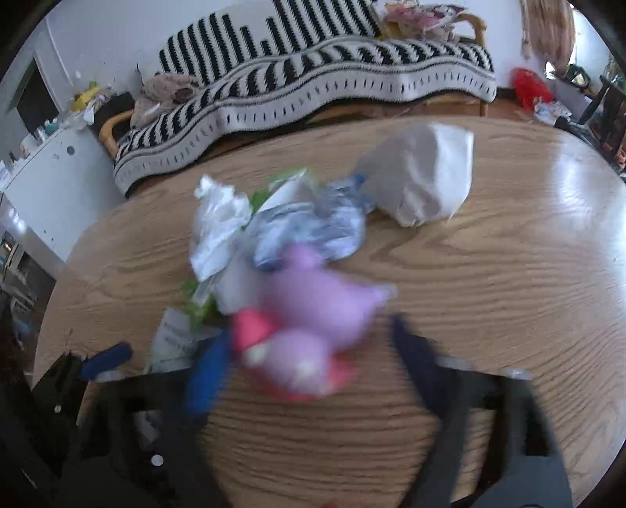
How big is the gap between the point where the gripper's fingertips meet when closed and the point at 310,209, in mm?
63

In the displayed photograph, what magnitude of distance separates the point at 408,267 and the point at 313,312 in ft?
0.24

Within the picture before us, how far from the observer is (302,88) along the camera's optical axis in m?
0.62

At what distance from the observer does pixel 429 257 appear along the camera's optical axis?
5.59 inches

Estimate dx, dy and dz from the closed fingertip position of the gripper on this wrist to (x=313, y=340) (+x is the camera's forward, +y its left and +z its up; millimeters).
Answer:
(-33, 1, 2)

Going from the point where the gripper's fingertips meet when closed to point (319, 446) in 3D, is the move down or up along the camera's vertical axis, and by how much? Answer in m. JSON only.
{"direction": "down", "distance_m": 0.060}

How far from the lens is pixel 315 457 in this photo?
92 mm

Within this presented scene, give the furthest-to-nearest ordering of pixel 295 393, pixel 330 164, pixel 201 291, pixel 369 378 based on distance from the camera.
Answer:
pixel 330 164, pixel 201 291, pixel 369 378, pixel 295 393

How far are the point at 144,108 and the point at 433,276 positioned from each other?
4.717 ft

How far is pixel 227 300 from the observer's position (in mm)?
120

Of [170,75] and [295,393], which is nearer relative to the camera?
[295,393]

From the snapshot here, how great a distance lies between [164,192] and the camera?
315 millimetres

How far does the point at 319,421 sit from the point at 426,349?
0.227 feet

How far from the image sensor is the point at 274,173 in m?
0.24

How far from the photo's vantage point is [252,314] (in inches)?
3.94

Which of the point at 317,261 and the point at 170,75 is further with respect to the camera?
the point at 170,75

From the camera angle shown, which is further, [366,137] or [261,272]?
[366,137]

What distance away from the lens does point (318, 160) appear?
23.7 cm

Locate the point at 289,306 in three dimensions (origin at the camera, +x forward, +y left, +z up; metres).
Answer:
(0.102, 0.010, -0.021)

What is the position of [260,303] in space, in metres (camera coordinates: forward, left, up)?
(0.110, 0.025, -0.022)

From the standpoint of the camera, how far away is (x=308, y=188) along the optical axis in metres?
0.15

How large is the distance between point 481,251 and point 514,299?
41 mm

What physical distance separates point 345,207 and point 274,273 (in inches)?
2.06

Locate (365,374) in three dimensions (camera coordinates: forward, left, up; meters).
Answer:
(0.113, -0.027, -0.061)

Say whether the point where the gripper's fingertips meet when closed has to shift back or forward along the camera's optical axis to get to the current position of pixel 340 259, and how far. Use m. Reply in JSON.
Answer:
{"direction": "forward", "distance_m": 0.030}

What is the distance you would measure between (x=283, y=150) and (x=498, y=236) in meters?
0.24

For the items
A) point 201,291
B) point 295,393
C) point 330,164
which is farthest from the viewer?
point 330,164
